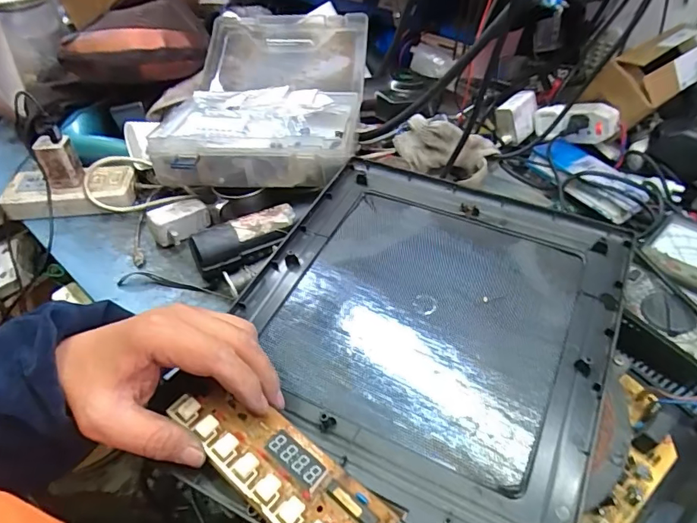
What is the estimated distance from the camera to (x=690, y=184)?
0.59m

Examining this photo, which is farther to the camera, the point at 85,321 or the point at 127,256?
the point at 127,256

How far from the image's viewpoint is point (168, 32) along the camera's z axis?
2.089ft

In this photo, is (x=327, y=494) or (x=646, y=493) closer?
(x=327, y=494)

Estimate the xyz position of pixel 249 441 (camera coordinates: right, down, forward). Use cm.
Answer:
(-6.5, 11.8, 30.8)

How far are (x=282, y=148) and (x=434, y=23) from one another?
0.40 m

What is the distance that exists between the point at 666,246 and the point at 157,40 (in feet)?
2.23

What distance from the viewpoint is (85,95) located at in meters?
0.69

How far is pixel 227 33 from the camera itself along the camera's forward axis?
73.7 centimetres

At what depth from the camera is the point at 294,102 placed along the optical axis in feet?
1.91

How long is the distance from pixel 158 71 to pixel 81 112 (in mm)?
144

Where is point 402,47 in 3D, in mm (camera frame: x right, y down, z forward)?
(91, -360, 779)

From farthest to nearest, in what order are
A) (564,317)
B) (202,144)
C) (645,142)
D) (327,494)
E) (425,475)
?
1. (645,142)
2. (202,144)
3. (564,317)
4. (425,475)
5. (327,494)

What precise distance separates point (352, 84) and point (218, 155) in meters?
0.25

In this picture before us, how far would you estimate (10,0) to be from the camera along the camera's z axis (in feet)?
2.26

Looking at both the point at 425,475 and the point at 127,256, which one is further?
the point at 127,256

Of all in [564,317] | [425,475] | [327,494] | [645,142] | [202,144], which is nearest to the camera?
[327,494]

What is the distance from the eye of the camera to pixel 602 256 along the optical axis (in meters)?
0.41

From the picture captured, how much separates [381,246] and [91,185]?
1.334ft

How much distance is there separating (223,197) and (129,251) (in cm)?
13.3

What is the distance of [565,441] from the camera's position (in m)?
0.31

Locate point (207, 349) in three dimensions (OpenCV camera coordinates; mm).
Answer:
(-88, 55, 295)

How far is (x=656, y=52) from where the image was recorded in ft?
1.93
